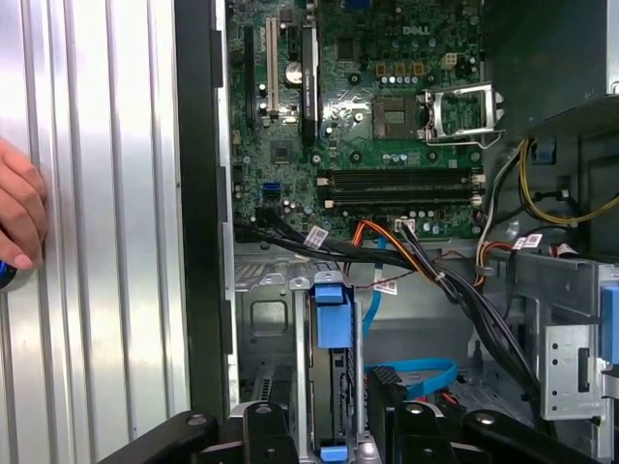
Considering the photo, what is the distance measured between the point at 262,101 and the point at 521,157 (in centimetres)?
24.9

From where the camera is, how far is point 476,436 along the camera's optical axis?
0.369ft

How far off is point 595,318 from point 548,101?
16.1 cm

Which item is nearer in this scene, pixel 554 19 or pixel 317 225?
pixel 554 19

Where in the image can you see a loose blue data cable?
(443, 365)

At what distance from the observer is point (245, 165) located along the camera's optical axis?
1.200 ft

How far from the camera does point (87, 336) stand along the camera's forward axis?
0.386 meters

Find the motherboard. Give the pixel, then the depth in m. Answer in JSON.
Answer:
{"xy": [387, 116], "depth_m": 0.369}

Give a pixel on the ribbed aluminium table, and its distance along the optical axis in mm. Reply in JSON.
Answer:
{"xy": [107, 193], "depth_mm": 379}

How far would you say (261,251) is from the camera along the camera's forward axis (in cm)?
37.8

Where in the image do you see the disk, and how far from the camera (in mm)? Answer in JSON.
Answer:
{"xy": [336, 382], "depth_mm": 240}

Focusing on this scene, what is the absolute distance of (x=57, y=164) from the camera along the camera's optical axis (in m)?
0.376

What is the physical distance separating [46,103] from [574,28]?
1.485ft

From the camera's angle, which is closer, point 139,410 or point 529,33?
point 529,33

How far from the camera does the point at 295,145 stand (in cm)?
36.7

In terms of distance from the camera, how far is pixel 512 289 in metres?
0.311

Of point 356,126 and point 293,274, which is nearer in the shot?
point 293,274

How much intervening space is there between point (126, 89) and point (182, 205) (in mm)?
236

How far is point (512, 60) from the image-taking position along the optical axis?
331 mm

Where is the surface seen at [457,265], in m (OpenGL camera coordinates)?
(0.153, -0.029, -0.388)

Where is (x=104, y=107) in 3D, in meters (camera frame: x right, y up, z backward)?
(-0.200, 0.127, -0.375)
